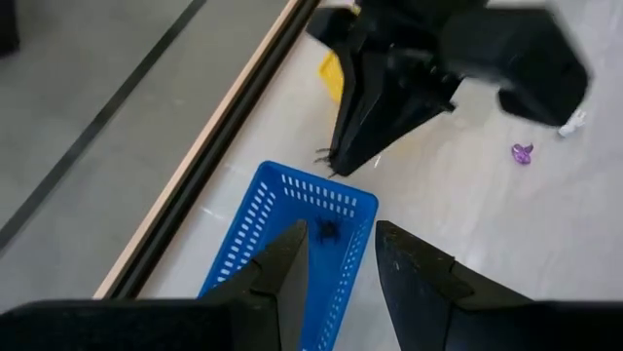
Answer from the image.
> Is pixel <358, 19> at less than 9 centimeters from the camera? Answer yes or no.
no
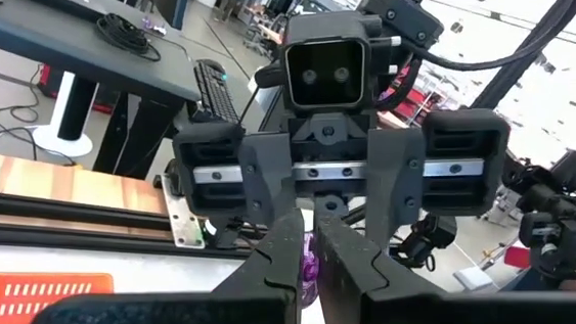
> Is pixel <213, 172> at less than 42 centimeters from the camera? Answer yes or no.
yes
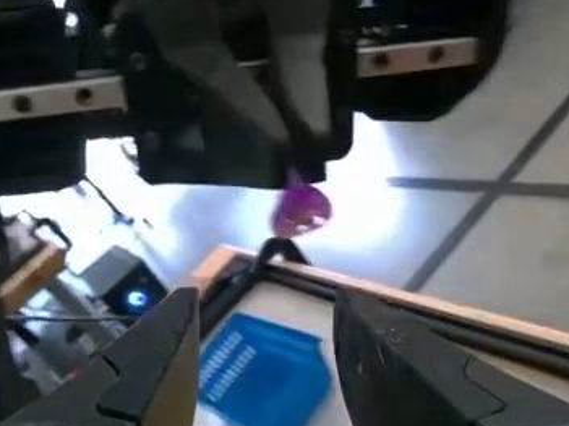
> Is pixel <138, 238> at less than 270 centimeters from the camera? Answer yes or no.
no
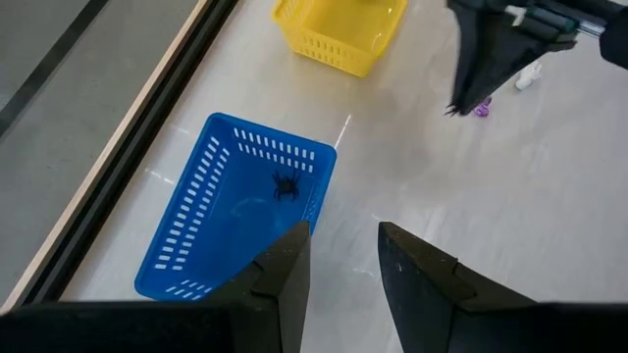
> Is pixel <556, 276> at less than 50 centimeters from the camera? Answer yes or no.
yes
